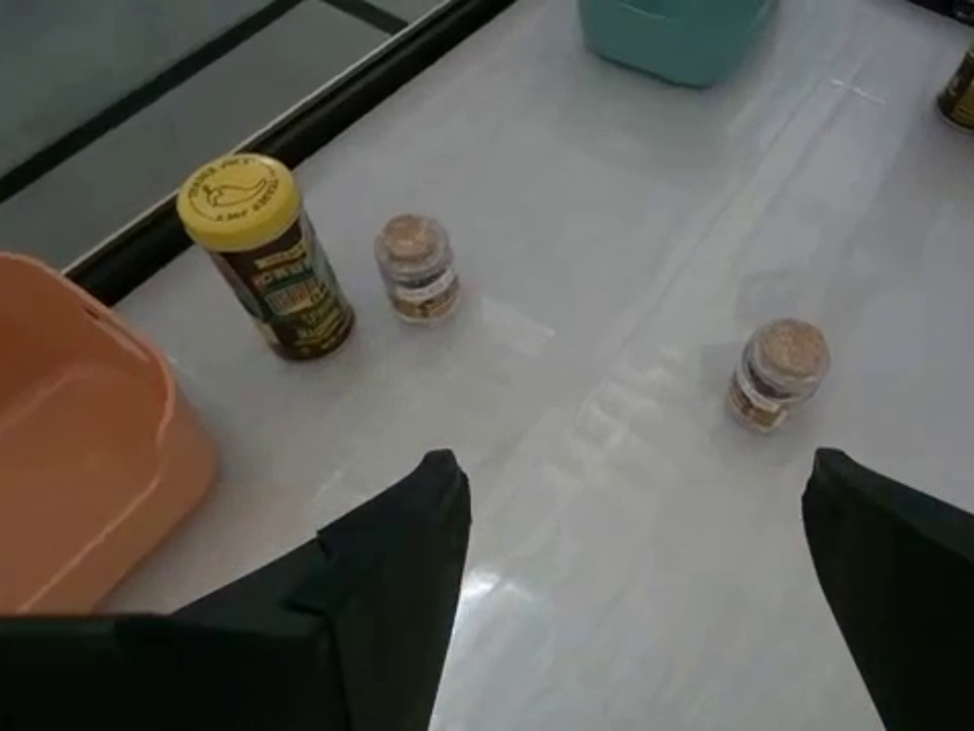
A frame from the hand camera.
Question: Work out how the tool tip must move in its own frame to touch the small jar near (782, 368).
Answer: 0.088 metres to the right, 0.050 metres down, 0.198 metres forward

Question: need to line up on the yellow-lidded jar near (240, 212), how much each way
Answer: 0.154 metres to the left, 0.024 metres up

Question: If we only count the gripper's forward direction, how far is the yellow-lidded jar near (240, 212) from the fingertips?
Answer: 0.189 metres

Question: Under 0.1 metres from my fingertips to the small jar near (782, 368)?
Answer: No

